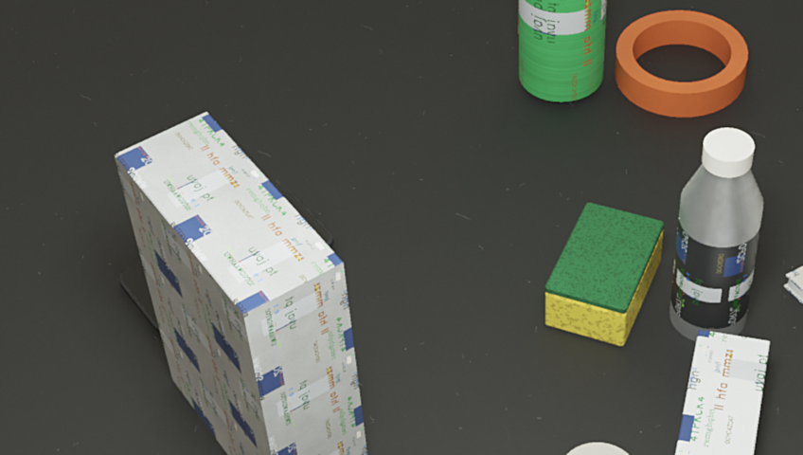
teleop here, will the sponge @ [603, 273] fit between the pads at 0.1 m open?

Yes.

Is the breadth of the bottle @ [717, 239] smaller than 0.1 m?

Yes.

Which is nearer in depth, the box @ [243, 297] or the roll of tape @ [681, 93]?

The box.

Need depth of the sponge @ [603, 273] from the camera.

About 1.03 m.

How far into the scene is the bottle @ [717, 239], counting from the camera?

About 0.96 m.

How wide is the roll of tape @ [681, 93], so I know how far to open the claw?

About 0.10 m.

Okay, and how long is the sponge @ [603, 273]?

About 0.09 m.

